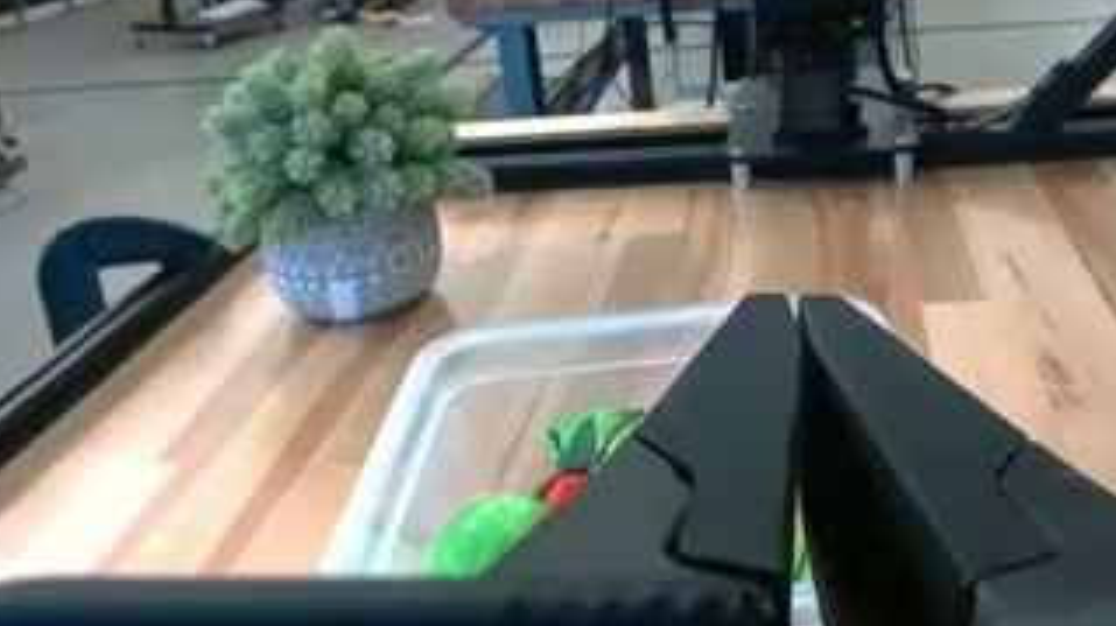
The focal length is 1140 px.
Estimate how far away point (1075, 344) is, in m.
0.53
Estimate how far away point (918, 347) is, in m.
0.54
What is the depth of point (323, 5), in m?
5.37
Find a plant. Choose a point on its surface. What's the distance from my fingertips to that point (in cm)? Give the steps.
Where the fingertips would meet: pixel (814, 356), depth ≈ 11.0 cm
Plant: pixel (330, 124), depth ≈ 57.2 cm
Ahead = object depth − fingertip depth = 57.2 − 11.0 = 46.2 cm
Right of the fingertips ≈ -20.1 cm
Down from the fingertips ≈ -3.7 cm
Distance = √(ahead² + right² + down²) = √(46.2² + (-20.1)² + (-3.7)²) = 50.5 cm
